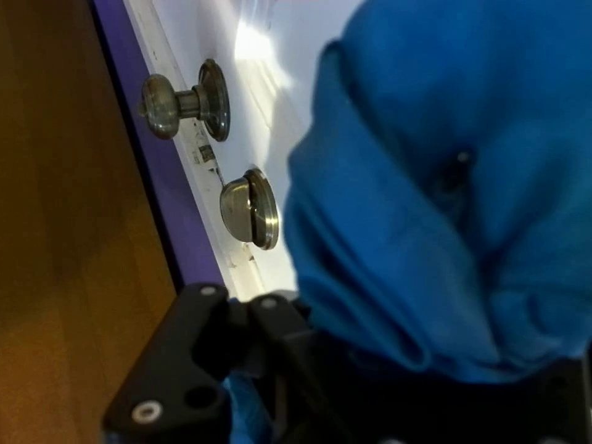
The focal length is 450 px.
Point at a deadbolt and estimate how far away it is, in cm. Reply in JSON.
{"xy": [247, 204], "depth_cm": 34.0}
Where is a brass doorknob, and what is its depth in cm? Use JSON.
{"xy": [201, 103], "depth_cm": 38.4}
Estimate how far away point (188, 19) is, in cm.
43.2
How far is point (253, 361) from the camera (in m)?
0.13
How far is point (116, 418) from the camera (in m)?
0.09
